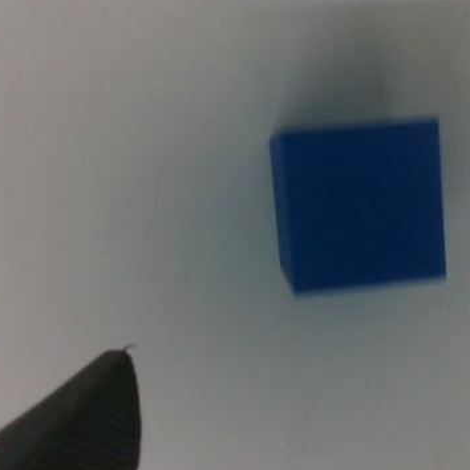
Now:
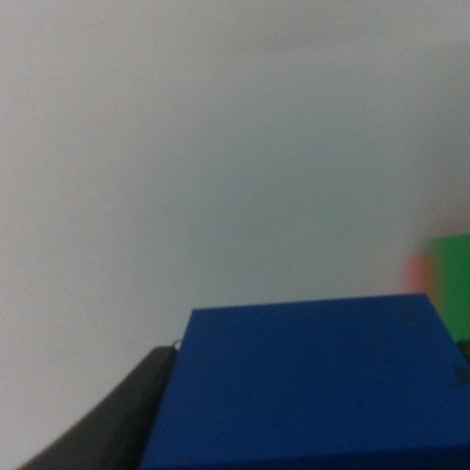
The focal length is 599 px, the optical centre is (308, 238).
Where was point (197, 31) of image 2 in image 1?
out of view
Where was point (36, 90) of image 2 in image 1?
out of view
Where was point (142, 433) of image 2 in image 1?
on the gripper
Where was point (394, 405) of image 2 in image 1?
on the gripper
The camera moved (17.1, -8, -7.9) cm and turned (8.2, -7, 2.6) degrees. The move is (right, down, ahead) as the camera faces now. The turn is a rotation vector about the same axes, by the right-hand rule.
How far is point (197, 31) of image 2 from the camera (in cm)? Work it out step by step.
Match in image 1: out of view, so can't triangulate
Depth ≈ 31.5 cm
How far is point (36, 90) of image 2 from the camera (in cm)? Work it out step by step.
Match in image 1: out of view, so can't triangulate
Depth ≈ 31.6 cm
